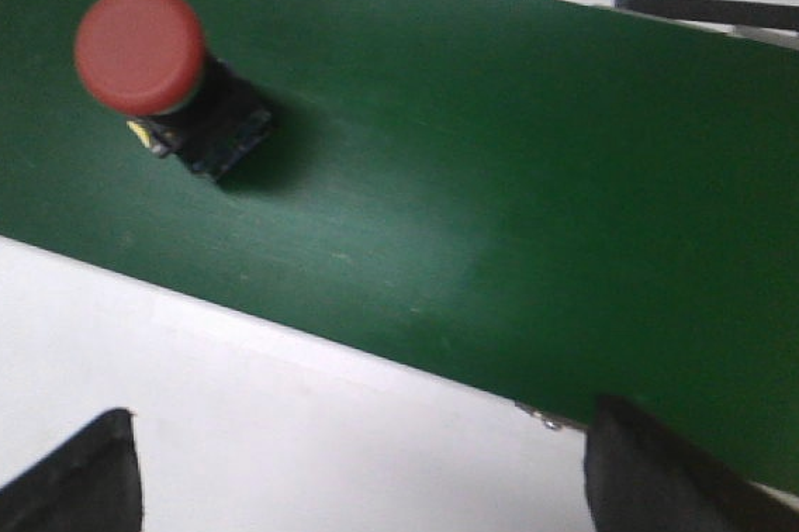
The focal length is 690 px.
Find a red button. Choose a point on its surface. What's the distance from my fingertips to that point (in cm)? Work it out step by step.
Where the fingertips would meet: pixel (376, 456), depth ≈ 11.7 cm
Red button: pixel (139, 40), depth ≈ 18.8 cm
Ahead = object depth − fingertip depth = 18.8 − 11.7 = 7.1 cm
Right of the fingertips ≈ -6.2 cm
Down from the fingertips ≈ -9.3 cm
Total distance = √(ahead² + right² + down²) = √(7.1² + (-6.2)² + (-9.3)²) = 13.2 cm
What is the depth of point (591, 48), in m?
0.26
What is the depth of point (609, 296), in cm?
24.8
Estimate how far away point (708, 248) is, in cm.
24.6
